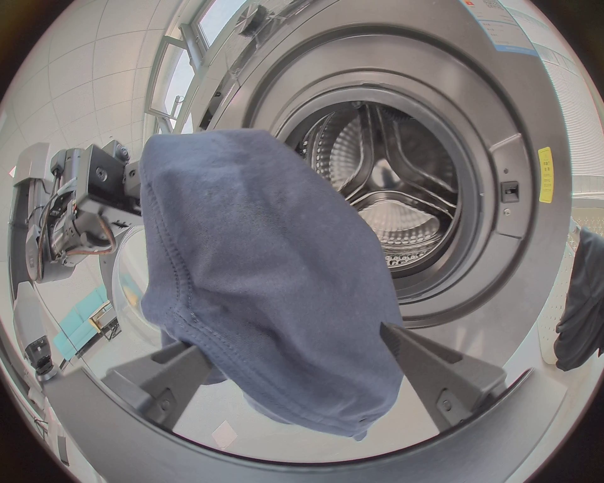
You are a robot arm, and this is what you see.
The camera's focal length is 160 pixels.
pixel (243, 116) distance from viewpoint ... 8.7 inches
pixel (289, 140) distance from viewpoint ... 8.6 inches
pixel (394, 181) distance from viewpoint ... 15.6 inches
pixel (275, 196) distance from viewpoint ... 3.8 inches
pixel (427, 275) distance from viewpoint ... 7.9 inches
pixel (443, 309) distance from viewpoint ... 7.6 inches
